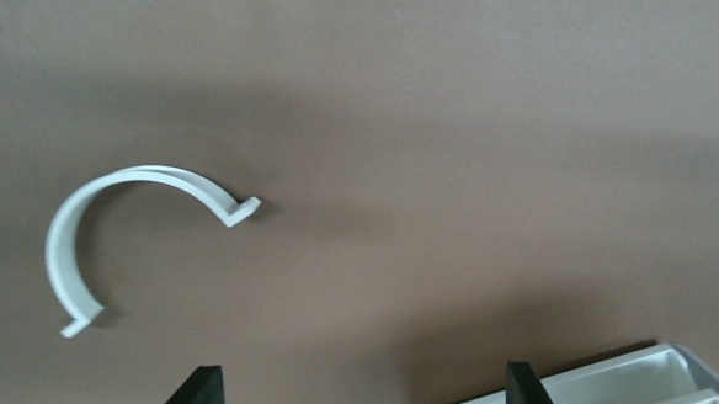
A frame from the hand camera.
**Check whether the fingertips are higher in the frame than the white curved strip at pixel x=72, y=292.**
no

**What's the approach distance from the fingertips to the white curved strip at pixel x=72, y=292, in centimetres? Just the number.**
22.6

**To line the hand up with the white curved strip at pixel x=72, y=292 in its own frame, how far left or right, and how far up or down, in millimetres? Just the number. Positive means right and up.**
(-261, -41)

